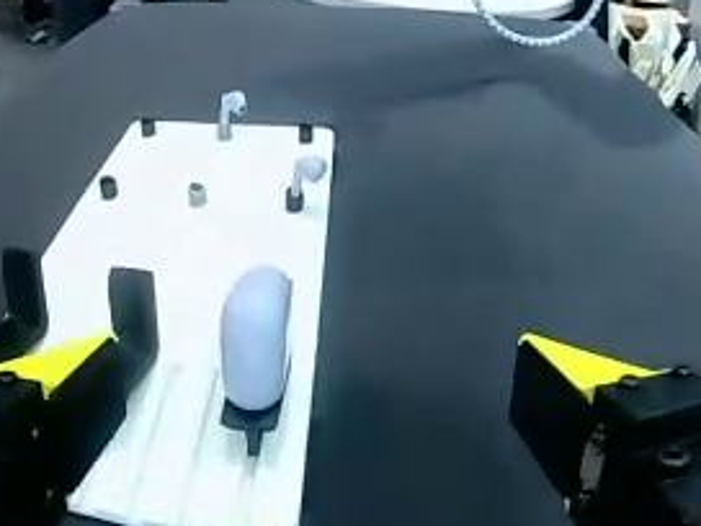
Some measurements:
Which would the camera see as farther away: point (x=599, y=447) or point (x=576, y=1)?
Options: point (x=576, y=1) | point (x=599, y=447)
point (x=576, y=1)
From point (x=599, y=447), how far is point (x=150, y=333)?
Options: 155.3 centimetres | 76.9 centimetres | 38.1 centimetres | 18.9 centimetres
18.9 centimetres
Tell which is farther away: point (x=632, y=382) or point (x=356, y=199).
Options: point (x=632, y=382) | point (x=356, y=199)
point (x=356, y=199)
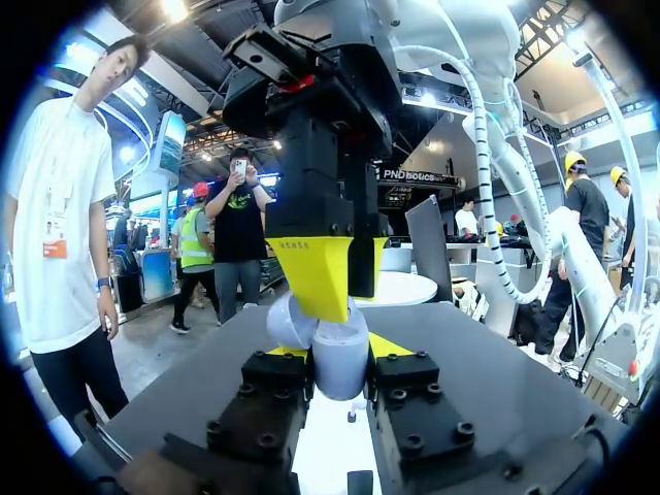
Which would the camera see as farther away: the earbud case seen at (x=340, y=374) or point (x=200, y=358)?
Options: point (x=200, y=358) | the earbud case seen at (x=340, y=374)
point (x=200, y=358)
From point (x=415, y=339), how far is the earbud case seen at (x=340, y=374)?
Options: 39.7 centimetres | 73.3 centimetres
39.7 centimetres
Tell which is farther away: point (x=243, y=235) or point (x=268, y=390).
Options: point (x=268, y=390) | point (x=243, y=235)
point (x=243, y=235)
